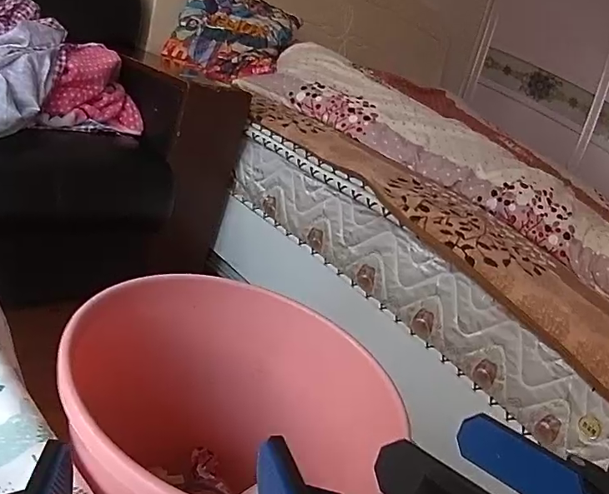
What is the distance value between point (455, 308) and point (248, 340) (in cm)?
59.3

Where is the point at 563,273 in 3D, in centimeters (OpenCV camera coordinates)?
(53.0, 3.3, 94.7)

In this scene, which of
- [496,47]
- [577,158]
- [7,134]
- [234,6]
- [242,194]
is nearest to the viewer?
[7,134]

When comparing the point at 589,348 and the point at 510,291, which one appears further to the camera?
the point at 510,291

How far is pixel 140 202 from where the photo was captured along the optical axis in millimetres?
1074

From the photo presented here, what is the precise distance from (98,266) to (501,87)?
287.7 cm

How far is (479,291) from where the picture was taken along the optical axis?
2.866 ft

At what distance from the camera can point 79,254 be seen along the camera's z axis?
1035 millimetres

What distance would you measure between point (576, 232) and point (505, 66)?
2.41 metres

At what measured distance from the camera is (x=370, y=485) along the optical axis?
0.28 metres

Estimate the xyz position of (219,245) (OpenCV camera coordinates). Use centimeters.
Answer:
(-22.3, -0.5, 134.8)

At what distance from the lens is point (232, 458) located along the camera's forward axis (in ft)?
1.42

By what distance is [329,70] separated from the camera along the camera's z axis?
149.0 centimetres

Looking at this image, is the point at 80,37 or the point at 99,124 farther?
the point at 80,37

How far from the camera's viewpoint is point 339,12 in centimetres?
202.3

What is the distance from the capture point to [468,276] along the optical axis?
34.78 inches

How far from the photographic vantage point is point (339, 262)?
1088 mm

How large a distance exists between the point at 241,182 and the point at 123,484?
109.5 cm

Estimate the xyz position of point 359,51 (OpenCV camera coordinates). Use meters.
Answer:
(0.286, -0.876, 2.198)

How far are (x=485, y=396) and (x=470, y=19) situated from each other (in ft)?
8.97

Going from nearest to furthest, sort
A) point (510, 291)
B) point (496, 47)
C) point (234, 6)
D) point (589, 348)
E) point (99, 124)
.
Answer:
point (589, 348)
point (510, 291)
point (99, 124)
point (234, 6)
point (496, 47)

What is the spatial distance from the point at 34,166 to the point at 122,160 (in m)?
0.21

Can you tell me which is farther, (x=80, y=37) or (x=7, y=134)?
(x=80, y=37)
